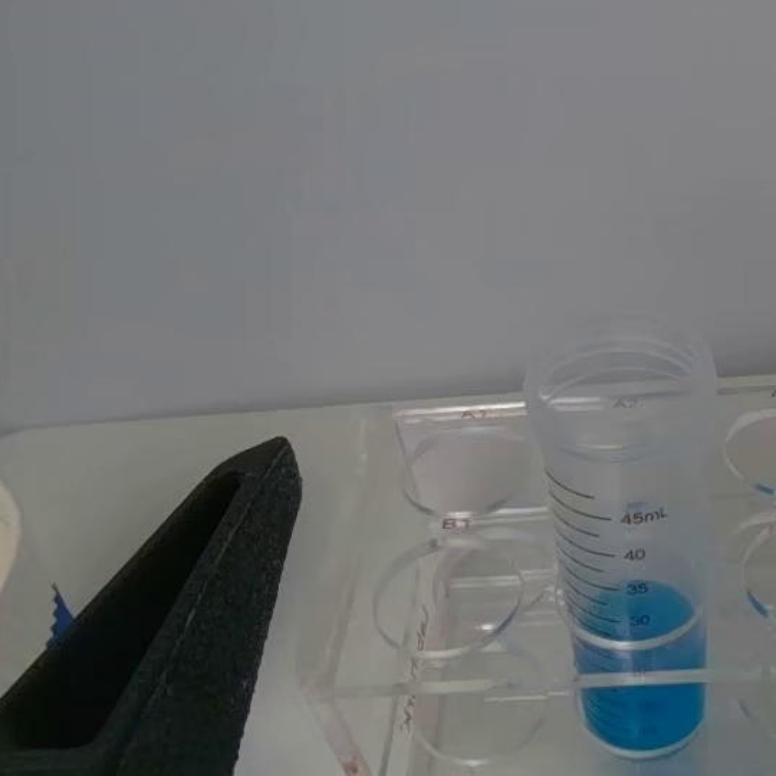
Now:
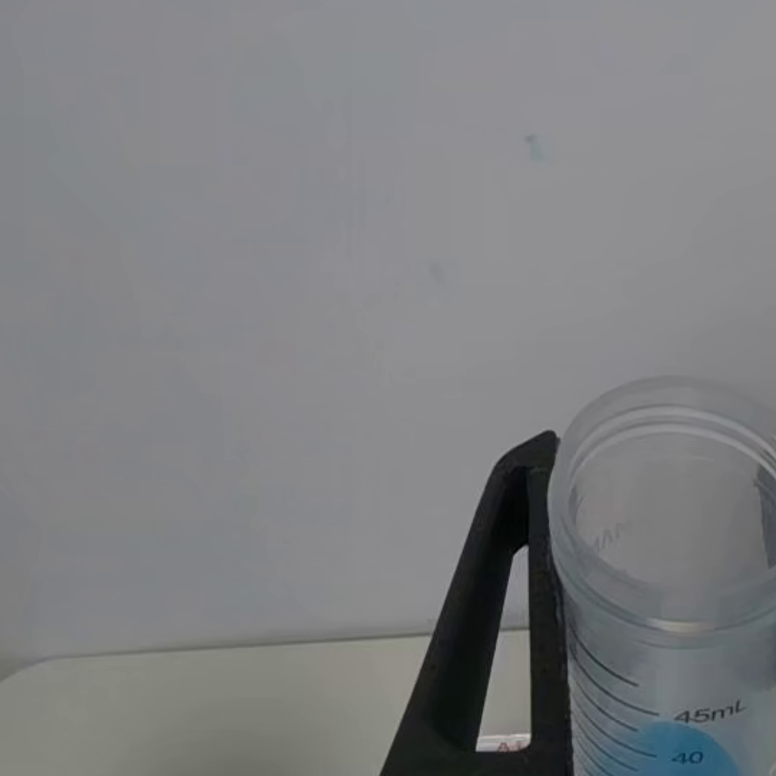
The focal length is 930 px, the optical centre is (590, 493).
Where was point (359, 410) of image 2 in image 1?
[337, 136]
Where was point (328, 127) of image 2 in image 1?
out of view
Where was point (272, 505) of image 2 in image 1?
[250, 248]
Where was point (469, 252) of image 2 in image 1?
out of view
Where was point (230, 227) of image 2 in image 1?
out of view
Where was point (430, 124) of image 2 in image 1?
out of view
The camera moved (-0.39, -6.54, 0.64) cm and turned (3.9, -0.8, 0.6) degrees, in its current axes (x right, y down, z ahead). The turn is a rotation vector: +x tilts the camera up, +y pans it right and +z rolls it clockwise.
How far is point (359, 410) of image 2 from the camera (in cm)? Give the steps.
Same point in image 1: (337, 136)
Lens distortion: small
Without the rotation = (337, 136) rotated by (-3.9, 0.8, -0.6) degrees = (353, 211)
Shift in y = 211 - 410 = -199 px
Pixels from centre = 211 - 493 = -282 px
Depth = (focal length * move down - pixels from centre * move ahead) / shift = (930 * (-6.54) - (-282) * 0.64) / (-199) = (-6082.2 - (-180.48)) / (-199) = -5901.72 / (-199) = 29.7 cm
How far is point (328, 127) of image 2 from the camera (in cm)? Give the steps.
Same point in image 1: out of view, so can't triangulate
Depth by eye ~ 23.6 cm
